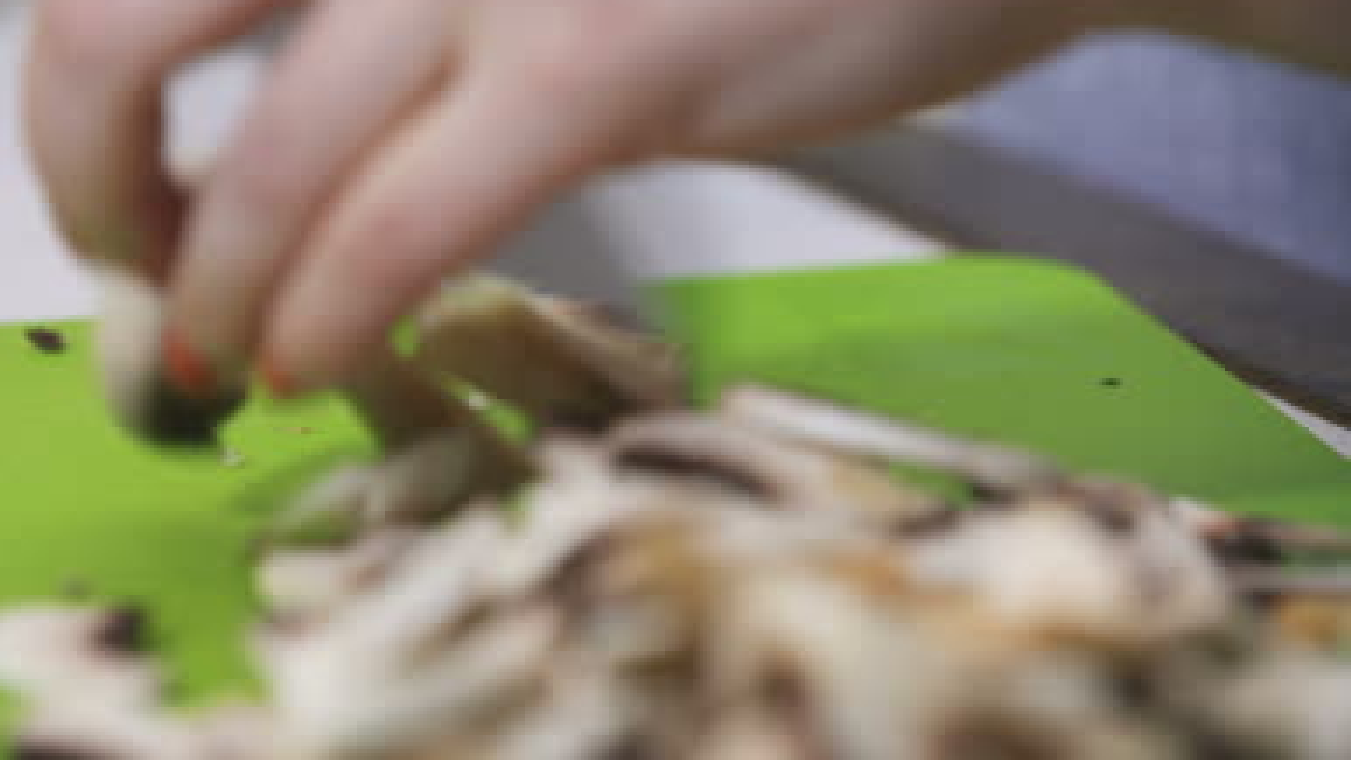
What is the longest measurement of the sliced mushroom near column 890, row 439?
About 45 millimetres, I think.
I want to know how far the sliced mushroom near column 890, row 439 is from the camera.
Looks like 388 millimetres.
